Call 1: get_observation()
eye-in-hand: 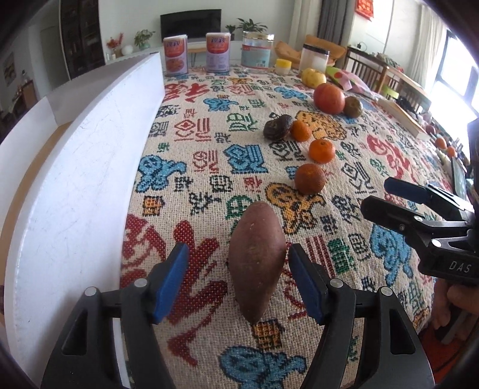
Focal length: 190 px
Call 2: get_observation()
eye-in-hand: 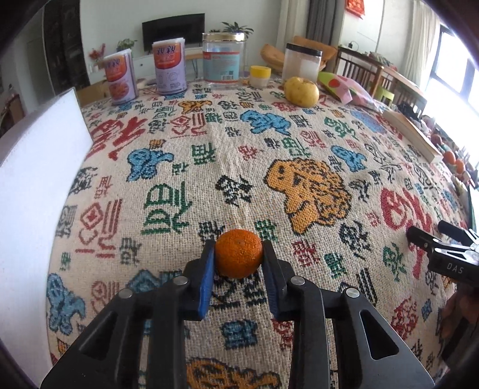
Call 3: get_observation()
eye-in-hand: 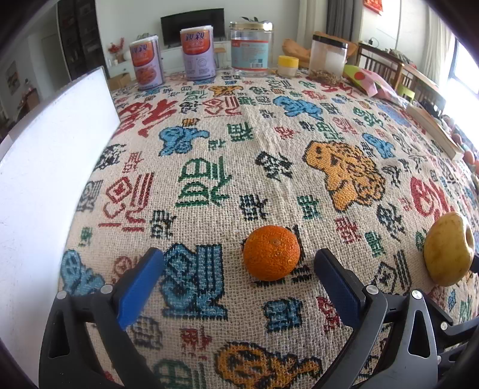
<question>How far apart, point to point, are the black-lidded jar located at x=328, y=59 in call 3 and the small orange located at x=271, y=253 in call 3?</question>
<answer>around 429 mm</answer>
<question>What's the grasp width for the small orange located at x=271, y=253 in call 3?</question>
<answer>around 32 mm</answer>
